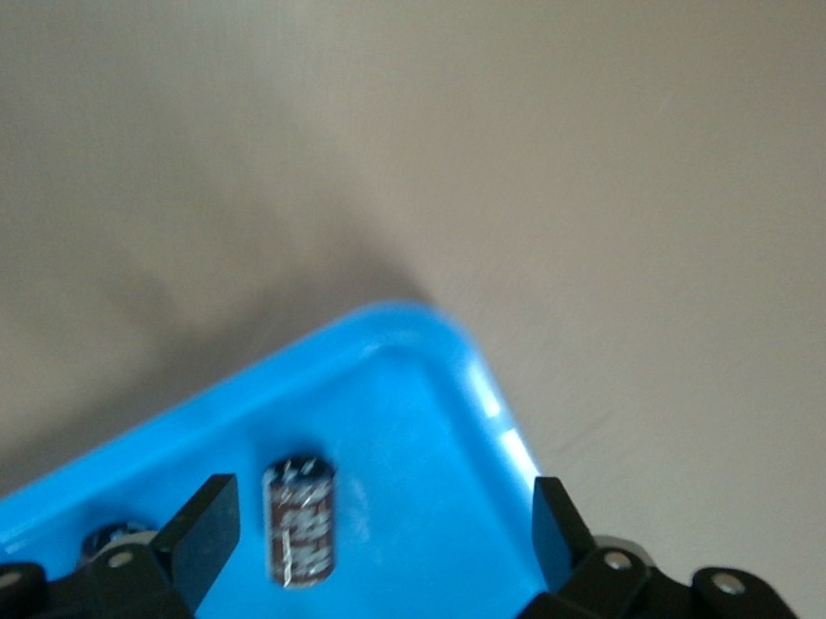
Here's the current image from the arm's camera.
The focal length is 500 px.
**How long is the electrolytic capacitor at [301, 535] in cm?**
5.3 centimetres

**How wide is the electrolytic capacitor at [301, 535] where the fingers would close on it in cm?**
2.6 centimetres

